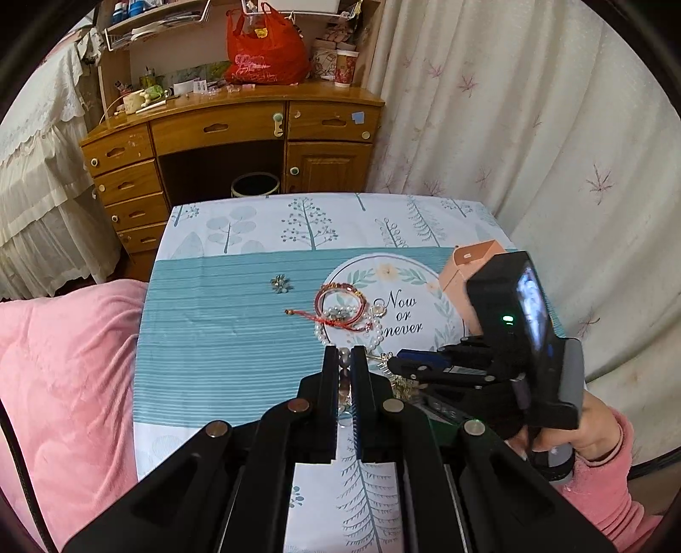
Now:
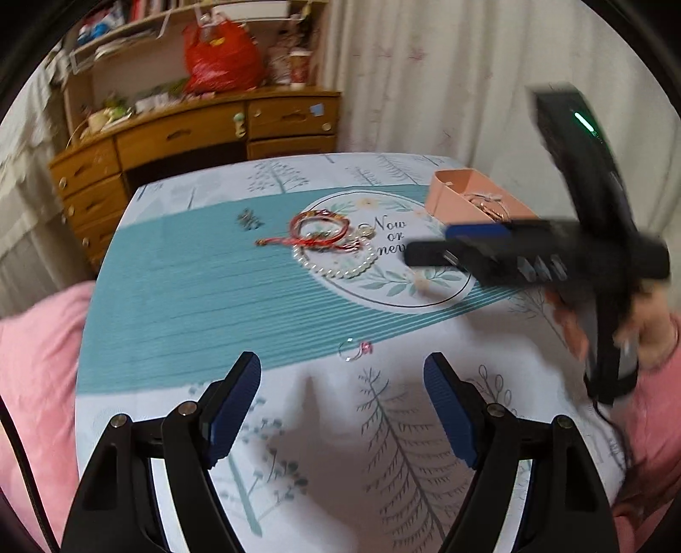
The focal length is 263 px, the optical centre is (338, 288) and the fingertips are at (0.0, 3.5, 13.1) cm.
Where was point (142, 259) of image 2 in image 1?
[183, 306]
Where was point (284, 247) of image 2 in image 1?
[308, 319]
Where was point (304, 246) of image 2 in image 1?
[325, 324]
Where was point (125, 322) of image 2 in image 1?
[174, 368]
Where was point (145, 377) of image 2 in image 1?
[195, 417]
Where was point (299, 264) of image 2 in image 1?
[319, 340]
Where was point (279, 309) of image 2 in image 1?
[299, 380]
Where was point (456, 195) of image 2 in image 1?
[463, 282]
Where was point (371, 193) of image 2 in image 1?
[393, 258]
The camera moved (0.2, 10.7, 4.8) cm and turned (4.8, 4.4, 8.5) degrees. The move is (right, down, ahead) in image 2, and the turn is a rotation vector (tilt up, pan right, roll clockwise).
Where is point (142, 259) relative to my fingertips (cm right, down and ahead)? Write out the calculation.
In image 1: (183, 306)
Lens distortion: too large to triangulate
Depth by eye ≈ 22.1 cm
Right of the camera ≈ -21.0 cm
Down from the camera ≈ -3.1 cm
From the fingertips = (right, down, depth) - fingertips = (-21.0, -3.1, 22.1) - (0.0, 3.5, 13.1) = (-21.0, -6.6, 9.0) cm
Between the fingers? no
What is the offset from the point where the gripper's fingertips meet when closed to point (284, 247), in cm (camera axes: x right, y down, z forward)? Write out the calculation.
In image 1: (308, 319)
Lens distortion: small
Without the rotation = (308, 319) rotated by (-4.8, -4.4, -8.5) degrees = (294, 348)
Parallax in y = 348 - 247 = 101 px
Pixels from centre = 348 - 288 = 60 px
Depth = (focal length · move down - pixels from centre · move ahead) / parallax = (263 · 10.7 - 60 · 4.8) / 101 = (2814.1 - 288) / 101 = 2526.1 / 101 = 25.0 cm
Right of the camera ≈ -5.3 cm
Down from the camera ≈ -4.0 cm
From the fingertips = (right, down, depth) - fingertips = (-5.3, -4.0, 25.0) - (0.0, 3.5, 13.1) = (-5.3, -7.5, 11.9) cm
Between the fingers? no
